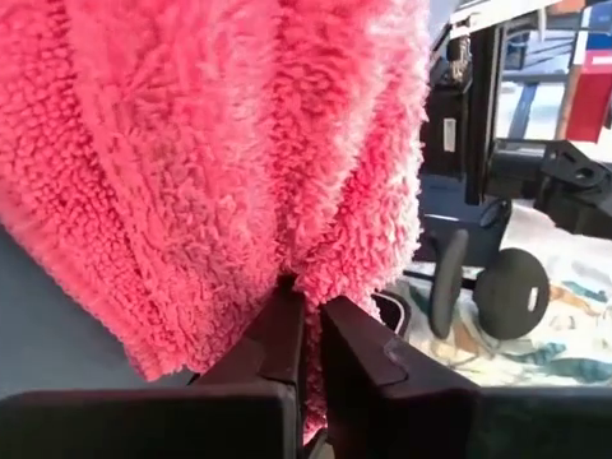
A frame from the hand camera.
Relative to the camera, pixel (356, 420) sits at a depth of 6.8 cm.
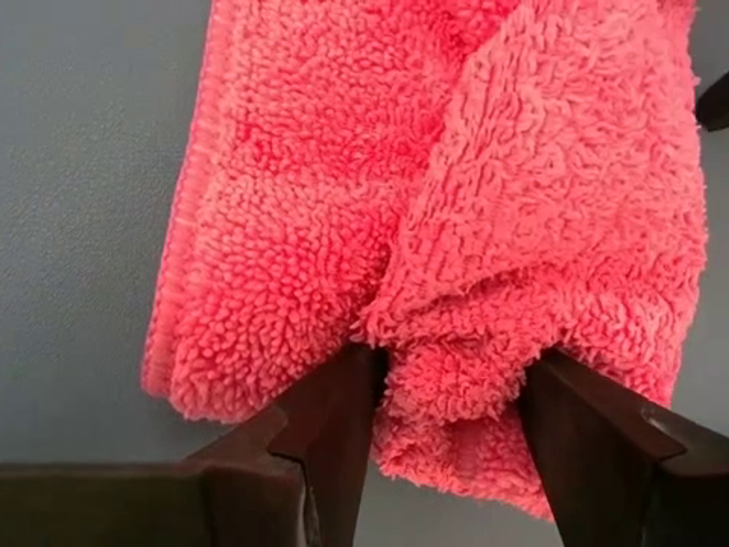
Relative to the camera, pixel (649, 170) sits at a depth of 8.8 cm.
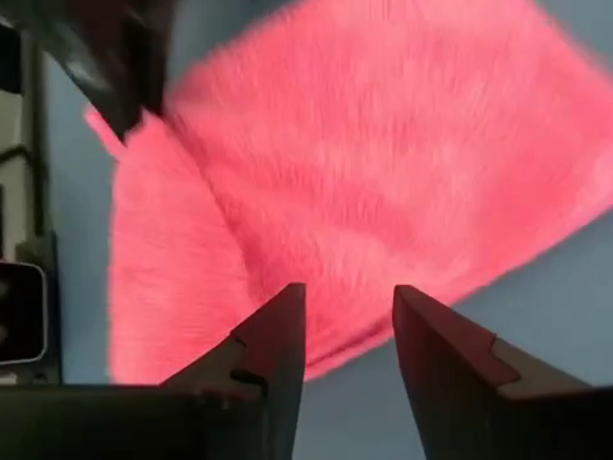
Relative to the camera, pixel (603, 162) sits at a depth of 13.7 cm.
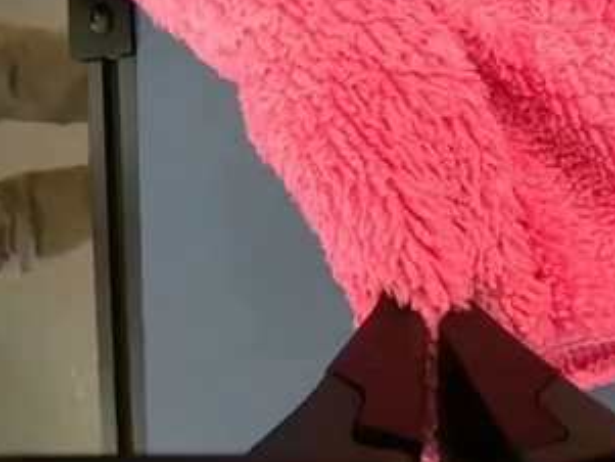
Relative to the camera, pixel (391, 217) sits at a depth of 10.4 cm.
